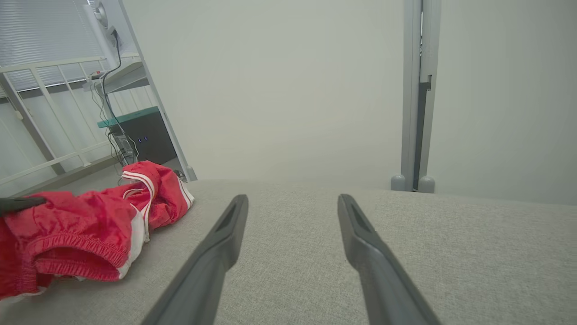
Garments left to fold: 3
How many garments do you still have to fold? I still have 3 garments to fold.
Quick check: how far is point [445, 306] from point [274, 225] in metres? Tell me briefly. That's roughly 0.21 m.
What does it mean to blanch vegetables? Boil briefly, then cool in ice water
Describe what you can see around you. A red garment with white trim lies crumpled on a light grey, carpet-like surface to the left, with something dark touching its edge. Pale partition panels stand behind the surface, and a white railing, cables and window blinds are visible in the background on the left. Your two dark gripper fingers reach in from the bottom of the view.
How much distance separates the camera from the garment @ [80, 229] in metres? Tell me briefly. It's roughly 0.27 m from the lens.
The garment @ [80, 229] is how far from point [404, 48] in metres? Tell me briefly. It comes to 0.68 m.
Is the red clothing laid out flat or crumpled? It is crumpled.
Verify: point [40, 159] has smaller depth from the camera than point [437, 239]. no
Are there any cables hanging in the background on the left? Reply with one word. Yes
